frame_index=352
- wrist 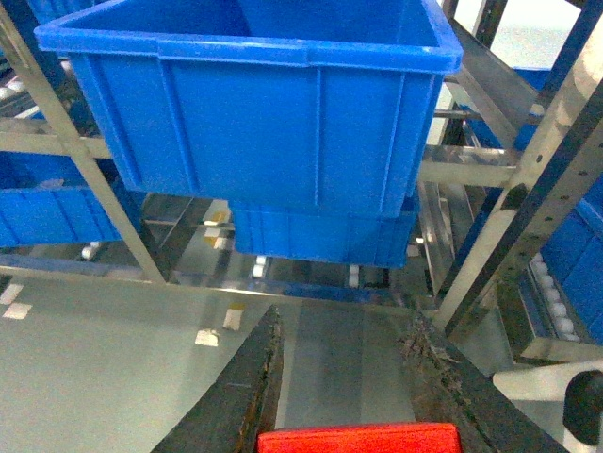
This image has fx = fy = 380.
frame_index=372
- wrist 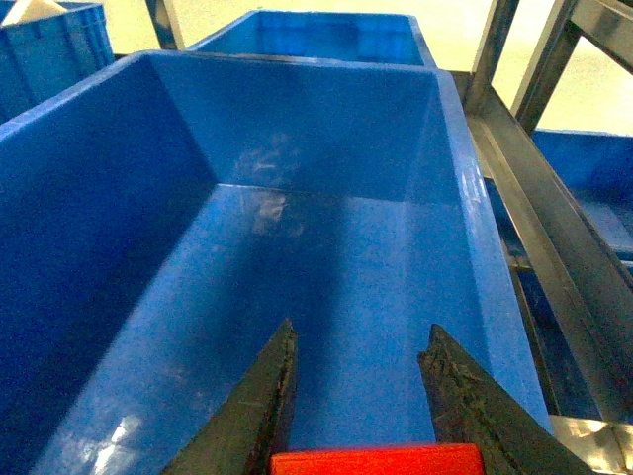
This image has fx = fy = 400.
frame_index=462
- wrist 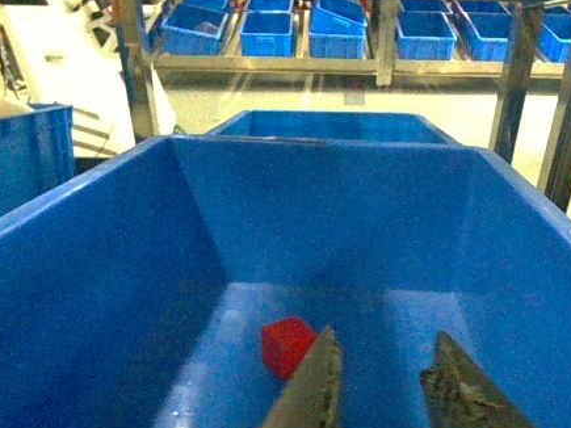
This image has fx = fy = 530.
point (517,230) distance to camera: 382mm
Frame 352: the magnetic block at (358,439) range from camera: 62mm
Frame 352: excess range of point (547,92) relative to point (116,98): 104mm
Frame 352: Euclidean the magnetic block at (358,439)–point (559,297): 869mm
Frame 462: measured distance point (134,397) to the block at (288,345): 129mm
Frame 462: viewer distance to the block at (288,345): 431mm
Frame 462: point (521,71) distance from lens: 850mm
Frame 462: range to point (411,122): 930mm
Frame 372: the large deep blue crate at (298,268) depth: 435mm
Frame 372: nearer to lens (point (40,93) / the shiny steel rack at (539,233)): the shiny steel rack at (539,233)
